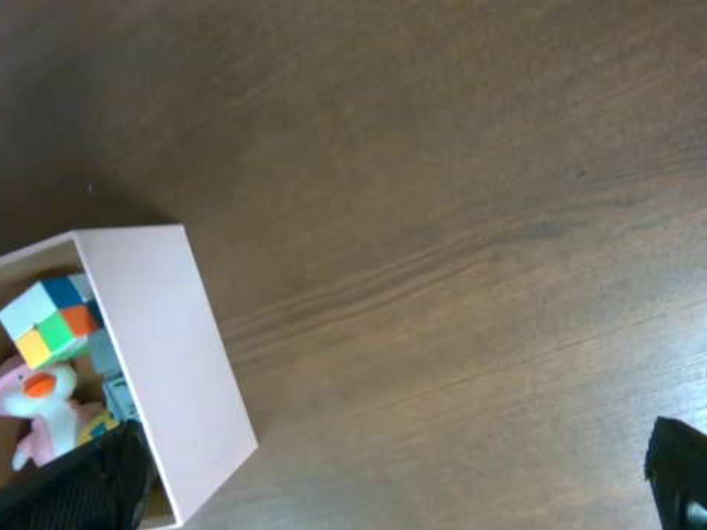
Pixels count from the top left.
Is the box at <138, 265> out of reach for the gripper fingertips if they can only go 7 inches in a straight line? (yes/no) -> Yes.
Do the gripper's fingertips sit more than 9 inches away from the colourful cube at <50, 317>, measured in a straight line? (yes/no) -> Yes.
